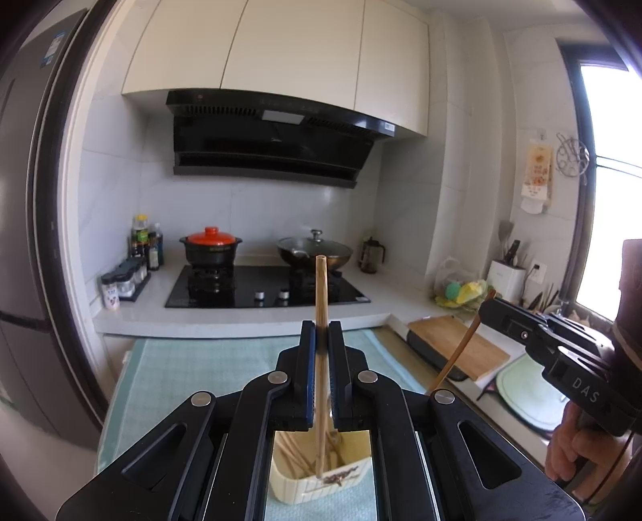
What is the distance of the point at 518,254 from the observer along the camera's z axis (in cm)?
84.3

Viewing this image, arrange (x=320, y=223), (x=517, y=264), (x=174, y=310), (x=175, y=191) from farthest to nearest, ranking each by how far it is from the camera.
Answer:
(x=320, y=223) > (x=175, y=191) > (x=517, y=264) > (x=174, y=310)

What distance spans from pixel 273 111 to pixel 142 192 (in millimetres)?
735

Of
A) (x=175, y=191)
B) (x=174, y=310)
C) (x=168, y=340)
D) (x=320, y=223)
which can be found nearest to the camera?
(x=168, y=340)

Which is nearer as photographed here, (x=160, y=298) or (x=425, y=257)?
(x=160, y=298)

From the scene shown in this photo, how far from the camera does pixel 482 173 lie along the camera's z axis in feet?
2.846

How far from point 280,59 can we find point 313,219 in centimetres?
81.4

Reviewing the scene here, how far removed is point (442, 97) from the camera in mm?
813

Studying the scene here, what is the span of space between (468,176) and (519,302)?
61.6cm

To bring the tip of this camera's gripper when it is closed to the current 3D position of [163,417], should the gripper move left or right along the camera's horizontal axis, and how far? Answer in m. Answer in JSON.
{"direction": "left", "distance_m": 0.327}

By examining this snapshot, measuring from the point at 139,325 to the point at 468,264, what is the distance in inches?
50.22

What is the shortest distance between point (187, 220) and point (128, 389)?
861mm

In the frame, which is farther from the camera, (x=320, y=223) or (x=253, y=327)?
(x=320, y=223)

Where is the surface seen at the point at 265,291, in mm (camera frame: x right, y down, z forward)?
(-206, 99, 937)

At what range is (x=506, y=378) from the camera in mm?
478

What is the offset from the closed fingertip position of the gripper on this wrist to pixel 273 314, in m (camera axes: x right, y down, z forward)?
(-0.145, 0.121, 0.647)

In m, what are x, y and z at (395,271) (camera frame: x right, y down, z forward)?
(0.381, 0.031, 1.207)

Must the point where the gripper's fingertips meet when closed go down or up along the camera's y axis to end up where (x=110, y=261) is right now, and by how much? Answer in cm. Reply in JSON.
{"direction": "up", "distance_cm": 4.7}

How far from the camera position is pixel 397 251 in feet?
3.900

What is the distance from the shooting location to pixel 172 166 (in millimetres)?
962

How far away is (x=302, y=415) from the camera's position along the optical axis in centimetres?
6.8

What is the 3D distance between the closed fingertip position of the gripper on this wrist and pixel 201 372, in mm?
554

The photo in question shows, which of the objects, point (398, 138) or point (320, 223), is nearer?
point (398, 138)

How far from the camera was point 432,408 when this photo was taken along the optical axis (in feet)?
0.206

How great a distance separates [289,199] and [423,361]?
95.4cm

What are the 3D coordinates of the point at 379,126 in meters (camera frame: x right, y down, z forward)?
(0.243, -0.559, 0.868)

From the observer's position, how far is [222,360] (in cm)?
59.7
